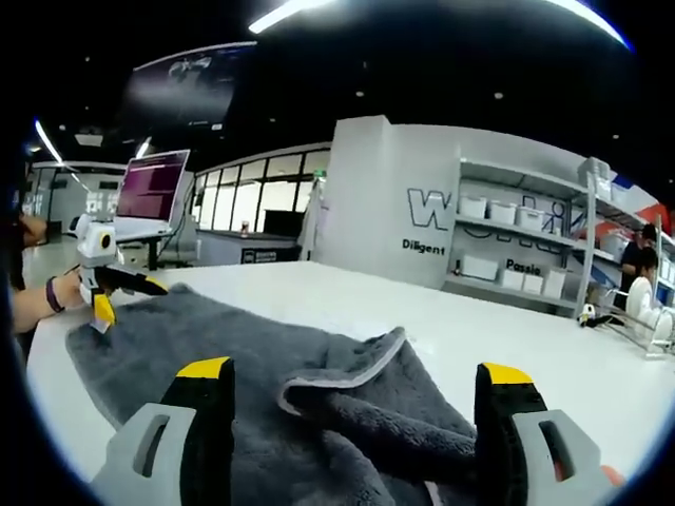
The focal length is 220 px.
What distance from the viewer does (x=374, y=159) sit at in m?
2.575

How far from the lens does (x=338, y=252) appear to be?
2850 mm

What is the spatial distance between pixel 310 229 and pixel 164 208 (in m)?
2.231

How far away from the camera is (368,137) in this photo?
257.5 cm

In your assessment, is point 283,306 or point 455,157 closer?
point 283,306

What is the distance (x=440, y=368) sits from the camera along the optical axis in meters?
0.299

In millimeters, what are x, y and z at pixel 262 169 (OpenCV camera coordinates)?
(-2015, -2162, 4485)

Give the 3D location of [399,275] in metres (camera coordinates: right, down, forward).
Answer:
(0.603, 0.145, 2.733)

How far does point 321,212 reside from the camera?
280.3 centimetres

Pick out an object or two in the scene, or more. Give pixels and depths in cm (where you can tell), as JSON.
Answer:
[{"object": "towel", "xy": [200, 332], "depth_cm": 27.3}, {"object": "shelf rack", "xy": [522, 248], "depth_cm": 202.2}, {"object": "lit screen", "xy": [154, 190]}, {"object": "pale hem", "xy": [355, 380], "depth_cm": 17.8}]

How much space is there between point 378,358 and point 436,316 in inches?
16.04

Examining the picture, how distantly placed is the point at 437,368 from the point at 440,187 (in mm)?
2594

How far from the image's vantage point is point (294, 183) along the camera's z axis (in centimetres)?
408.1

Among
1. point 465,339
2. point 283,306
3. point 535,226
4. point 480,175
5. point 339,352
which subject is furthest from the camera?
point 480,175

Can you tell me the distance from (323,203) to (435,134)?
5.787 feet

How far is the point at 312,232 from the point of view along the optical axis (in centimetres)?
269.5

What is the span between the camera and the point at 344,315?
1.593ft

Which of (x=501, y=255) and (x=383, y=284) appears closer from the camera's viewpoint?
(x=383, y=284)
